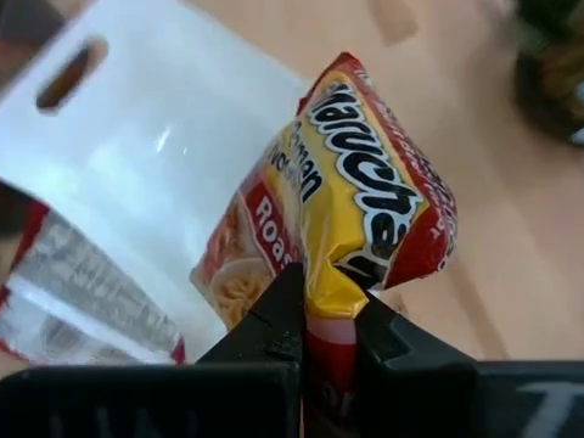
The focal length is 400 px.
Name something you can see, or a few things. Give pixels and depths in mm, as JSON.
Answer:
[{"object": "white plastic tub", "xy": [136, 183], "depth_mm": 250}]

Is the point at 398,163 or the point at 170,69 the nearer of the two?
the point at 398,163

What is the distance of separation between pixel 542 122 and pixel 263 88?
0.572 ft

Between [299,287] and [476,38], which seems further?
[476,38]

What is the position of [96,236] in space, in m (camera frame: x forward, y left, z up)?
(0.212, 0.106, -0.010)

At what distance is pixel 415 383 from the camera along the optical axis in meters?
0.049

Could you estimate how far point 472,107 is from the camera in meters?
0.255

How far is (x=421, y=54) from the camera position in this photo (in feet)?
0.864

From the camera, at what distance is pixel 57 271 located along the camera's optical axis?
24.9cm

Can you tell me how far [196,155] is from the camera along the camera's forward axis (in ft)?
0.884

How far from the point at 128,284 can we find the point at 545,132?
0.918 feet

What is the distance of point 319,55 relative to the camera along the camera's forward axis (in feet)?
0.897

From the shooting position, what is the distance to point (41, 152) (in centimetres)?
22.1

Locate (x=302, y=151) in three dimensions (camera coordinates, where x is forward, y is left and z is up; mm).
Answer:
(107, -3, 18)

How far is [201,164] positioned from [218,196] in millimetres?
26

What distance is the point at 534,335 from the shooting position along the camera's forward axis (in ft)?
0.780

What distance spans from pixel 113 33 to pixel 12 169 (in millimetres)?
97

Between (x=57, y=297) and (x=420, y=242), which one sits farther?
(x=57, y=297)
